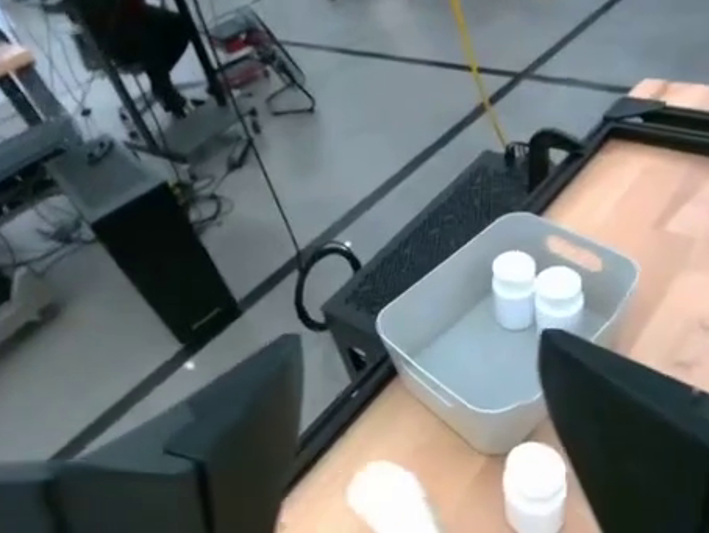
> For the round cap at (514,266) to come late in a sideways sweep across the picture, which side should the sweep start on, left or right?
left
> If the photo is cropped starting at the lower edge, would the round cap at (514,266) be removed before the bottle at (534,485)?
no
> If the gripper's lateral error is its position minus the round cap at (514,266)'s, with leftward positive in the camera view, is that error negative or positive?
positive
> Would cropping away the left half of the photo leave the part of the basket at (466,361) in it?
yes
> To put the bottle at (534,485) dead centre, is aiming the camera a bit more to the left the correct fix?
no
